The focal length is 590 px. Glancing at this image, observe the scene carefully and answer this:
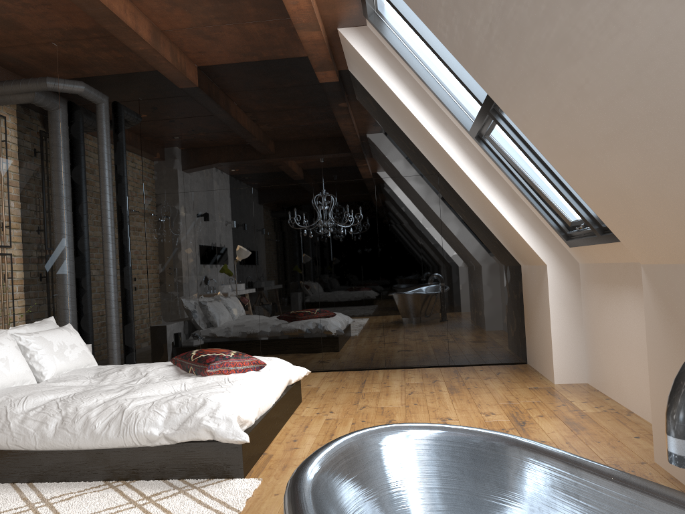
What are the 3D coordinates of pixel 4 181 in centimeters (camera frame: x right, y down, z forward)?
(-275, -61, 482)

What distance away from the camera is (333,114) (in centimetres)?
631

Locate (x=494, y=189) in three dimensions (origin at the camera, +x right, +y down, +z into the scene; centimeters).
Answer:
(130, -58, 506)

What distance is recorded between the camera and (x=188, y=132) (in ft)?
21.2

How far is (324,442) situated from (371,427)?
2.09m

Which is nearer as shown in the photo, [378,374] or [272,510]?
[272,510]

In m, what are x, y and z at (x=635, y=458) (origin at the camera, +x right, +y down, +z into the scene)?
(1.51, 1.04, 3.06)

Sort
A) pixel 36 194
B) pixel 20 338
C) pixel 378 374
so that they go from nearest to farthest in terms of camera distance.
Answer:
1. pixel 20 338
2. pixel 36 194
3. pixel 378 374

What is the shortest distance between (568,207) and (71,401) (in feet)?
11.8

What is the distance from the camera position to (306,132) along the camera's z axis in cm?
634

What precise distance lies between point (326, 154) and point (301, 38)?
1457mm

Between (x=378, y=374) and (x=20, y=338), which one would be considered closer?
(x=20, y=338)

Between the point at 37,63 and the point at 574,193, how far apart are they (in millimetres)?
4719

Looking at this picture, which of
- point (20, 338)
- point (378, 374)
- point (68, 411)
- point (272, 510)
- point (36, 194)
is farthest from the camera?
point (378, 374)

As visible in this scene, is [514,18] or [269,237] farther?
[269,237]

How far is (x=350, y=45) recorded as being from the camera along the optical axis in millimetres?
5288

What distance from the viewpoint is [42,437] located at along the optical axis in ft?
10.4

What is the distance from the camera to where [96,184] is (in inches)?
259

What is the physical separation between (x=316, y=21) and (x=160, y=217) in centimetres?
287

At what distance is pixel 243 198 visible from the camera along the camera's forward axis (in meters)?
6.40

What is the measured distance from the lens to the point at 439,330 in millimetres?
6165

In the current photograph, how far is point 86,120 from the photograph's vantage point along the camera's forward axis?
260 inches

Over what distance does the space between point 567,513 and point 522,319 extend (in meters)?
4.84
